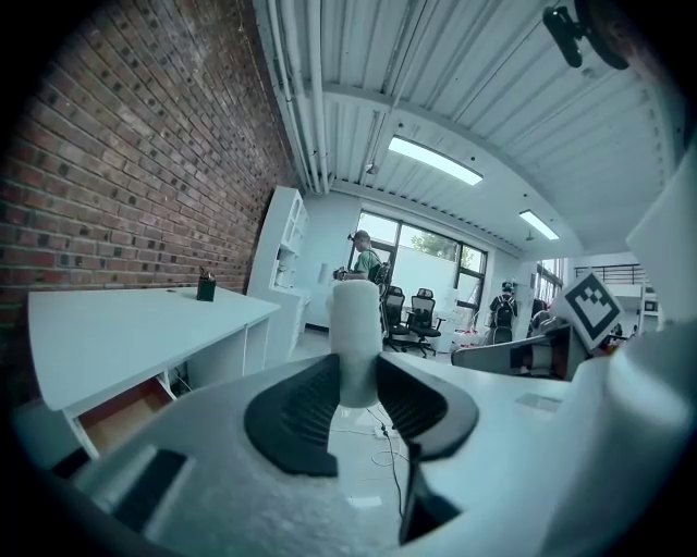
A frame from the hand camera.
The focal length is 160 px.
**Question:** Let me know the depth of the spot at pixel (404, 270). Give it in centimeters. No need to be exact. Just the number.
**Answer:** 339

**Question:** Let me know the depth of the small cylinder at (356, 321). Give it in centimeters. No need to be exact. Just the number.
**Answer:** 10

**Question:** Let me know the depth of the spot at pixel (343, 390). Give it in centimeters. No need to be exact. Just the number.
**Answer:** 9

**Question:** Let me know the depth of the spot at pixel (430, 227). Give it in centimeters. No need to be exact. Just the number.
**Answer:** 338

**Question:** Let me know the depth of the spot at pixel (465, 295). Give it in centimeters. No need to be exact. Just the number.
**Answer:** 357

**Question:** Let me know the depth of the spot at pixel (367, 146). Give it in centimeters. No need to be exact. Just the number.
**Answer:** 195

